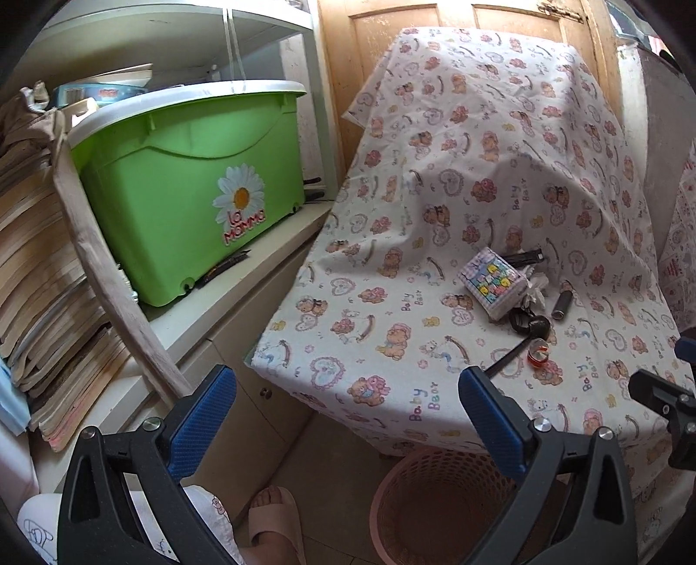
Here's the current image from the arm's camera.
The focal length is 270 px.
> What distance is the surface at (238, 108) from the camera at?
29.7cm
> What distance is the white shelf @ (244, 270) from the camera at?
36.5cm
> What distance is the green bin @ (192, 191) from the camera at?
28.7cm
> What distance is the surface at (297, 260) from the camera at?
46.1cm
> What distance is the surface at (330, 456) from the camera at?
52.5cm
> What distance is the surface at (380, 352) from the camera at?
24.2cm
